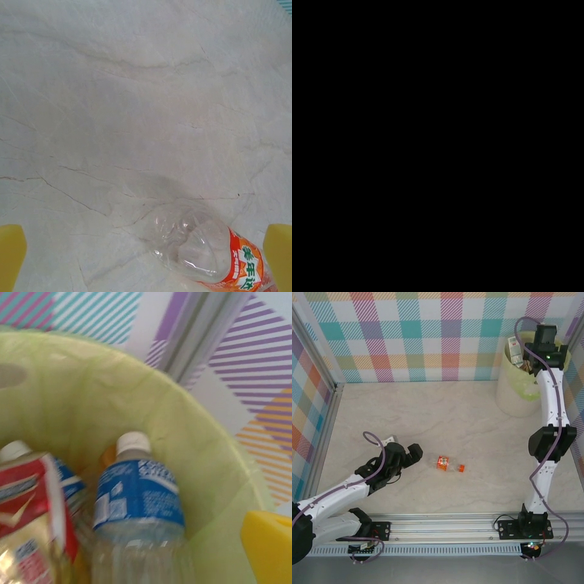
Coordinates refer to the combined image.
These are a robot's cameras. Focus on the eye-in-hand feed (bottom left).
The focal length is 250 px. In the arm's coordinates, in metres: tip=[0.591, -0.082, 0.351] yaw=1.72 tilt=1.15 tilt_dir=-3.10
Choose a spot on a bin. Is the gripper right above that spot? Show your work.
Bin: pixel (209, 462)
Going straight down, the gripper lands at: (79, 573)
Error right in the image ≈ 0.084 m
Error up in the image ≈ 0.067 m
Image right, in the arm's axes = (cos(yaw), sin(yaw)) = (cos(1.72), sin(1.72)) = (-0.149, 0.989)
Image up, in the arm's axes = (-sin(yaw), cos(yaw)) = (-0.989, -0.149)
Move = error right × image right + error up × image up = 0.084 × (-0.149, 0.989) + 0.067 × (-0.989, -0.149) = (-0.079, 0.073) m
New position = tip + move = (0.591, -0.082) + (-0.079, 0.073) = (0.512, -0.009) m
Distance to move = √((-0.079)² + 0.073²) = 0.108 m
Lined up (within 0.02 m)? 0.108 ≥ 0.02, so no
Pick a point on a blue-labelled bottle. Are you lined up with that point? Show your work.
Blue-labelled bottle: pixel (138, 497)
Going straight down, the gripper lands at: (79, 573)
Error right in the image ≈ 0.033 m
Error up in the image ≈ 0.043 m
Image right, in the arm's axes = (cos(yaw), sin(yaw)) = (cos(1.72), sin(1.72)) = (-0.149, 0.989)
Image up, in the arm's axes = (-sin(yaw), cos(yaw)) = (-0.989, -0.149)
Move = error right × image right + error up × image up = 0.033 × (-0.149, 0.989) + 0.043 × (-0.989, -0.149) = (-0.047, 0.026) m
New position = tip + move = (0.591, -0.082) + (-0.047, 0.026) = (0.544, -0.056) m
Distance to move = √((-0.047)² + 0.026²) = 0.054 m
Lined up (within 0.02 m)? 0.054 ≥ 0.02, so no
